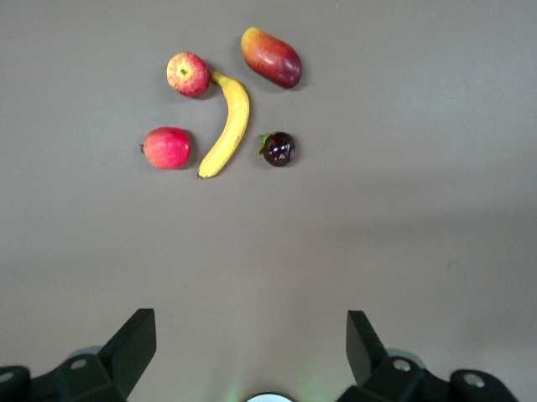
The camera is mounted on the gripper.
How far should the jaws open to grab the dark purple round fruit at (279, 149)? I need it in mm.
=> 61 millimeters wide.
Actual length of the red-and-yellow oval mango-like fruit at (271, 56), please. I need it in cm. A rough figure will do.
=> It's about 11 centimeters long.
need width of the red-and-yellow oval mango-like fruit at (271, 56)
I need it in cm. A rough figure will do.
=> Close to 6 centimeters.
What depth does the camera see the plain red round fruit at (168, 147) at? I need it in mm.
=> Roughly 549 millimeters from the viewpoint.
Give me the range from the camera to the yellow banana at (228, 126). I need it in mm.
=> 567 millimeters from the camera.
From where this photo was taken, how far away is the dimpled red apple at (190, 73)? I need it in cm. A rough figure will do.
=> Close to 53 centimeters.
